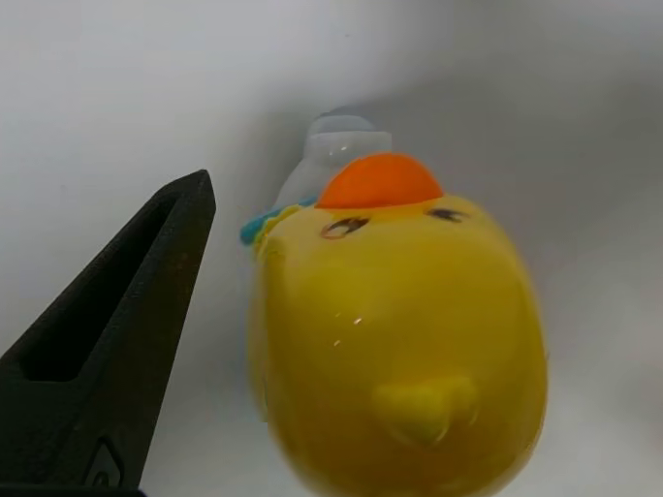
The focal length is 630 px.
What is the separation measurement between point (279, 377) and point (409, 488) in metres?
0.025

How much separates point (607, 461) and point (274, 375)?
0.564 feet

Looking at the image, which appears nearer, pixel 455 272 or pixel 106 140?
pixel 455 272

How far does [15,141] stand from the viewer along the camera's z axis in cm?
19.6

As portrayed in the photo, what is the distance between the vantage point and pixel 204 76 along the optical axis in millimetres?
200

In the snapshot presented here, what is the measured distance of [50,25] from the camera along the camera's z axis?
0.196 metres

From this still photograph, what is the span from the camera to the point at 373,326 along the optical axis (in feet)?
0.293

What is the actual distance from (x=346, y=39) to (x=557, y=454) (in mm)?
160

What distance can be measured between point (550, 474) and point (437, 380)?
15.6cm

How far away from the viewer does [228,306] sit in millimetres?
205

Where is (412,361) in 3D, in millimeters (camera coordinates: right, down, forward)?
(11, 16, 87)

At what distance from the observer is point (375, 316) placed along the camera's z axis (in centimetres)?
9.0

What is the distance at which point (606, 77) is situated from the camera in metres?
0.212

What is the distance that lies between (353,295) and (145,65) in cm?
13.8

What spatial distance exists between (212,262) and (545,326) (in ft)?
0.375

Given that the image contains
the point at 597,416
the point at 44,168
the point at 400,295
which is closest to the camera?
the point at 400,295

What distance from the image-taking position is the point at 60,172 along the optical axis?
0.649 feet

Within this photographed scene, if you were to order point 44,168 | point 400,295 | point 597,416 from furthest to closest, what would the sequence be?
point 597,416 → point 44,168 → point 400,295

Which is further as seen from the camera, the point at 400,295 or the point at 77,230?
the point at 77,230

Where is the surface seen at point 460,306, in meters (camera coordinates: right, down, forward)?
(0.019, 0.008, 0.091)

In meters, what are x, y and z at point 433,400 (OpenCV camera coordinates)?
(0.014, 0.021, 0.086)

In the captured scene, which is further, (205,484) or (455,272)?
(205,484)

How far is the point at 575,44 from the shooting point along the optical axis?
8.28 inches
